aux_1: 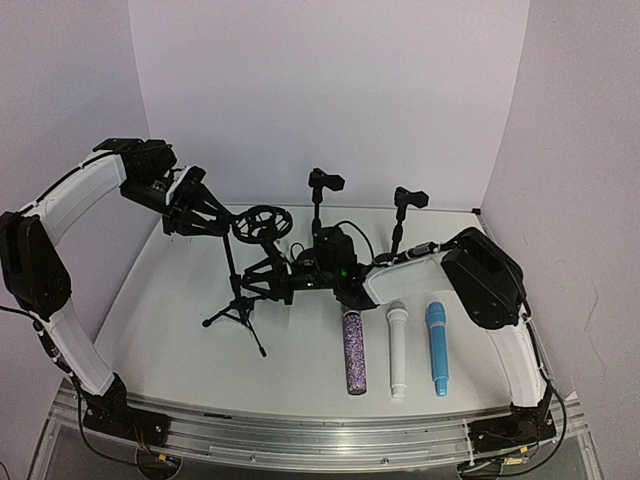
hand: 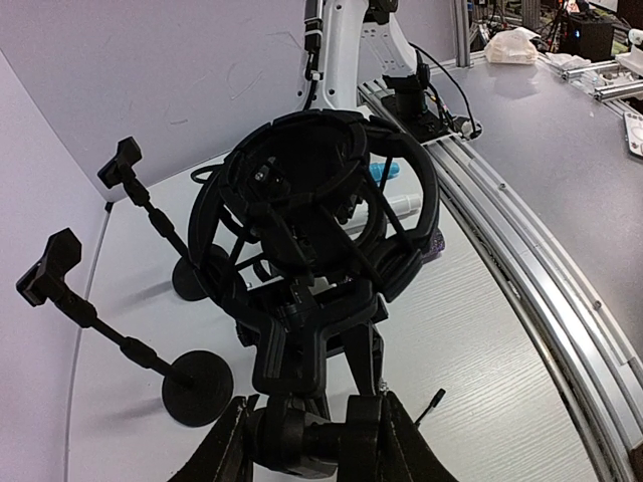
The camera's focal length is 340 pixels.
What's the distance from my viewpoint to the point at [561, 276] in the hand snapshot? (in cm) 36.9
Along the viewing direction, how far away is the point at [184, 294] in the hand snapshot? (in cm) 52.7
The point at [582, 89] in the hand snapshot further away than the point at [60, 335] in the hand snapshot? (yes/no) yes
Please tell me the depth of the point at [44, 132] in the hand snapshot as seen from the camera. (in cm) 62.1
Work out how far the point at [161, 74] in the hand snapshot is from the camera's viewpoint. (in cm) 66.1
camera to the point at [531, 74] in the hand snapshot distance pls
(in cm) 70.3
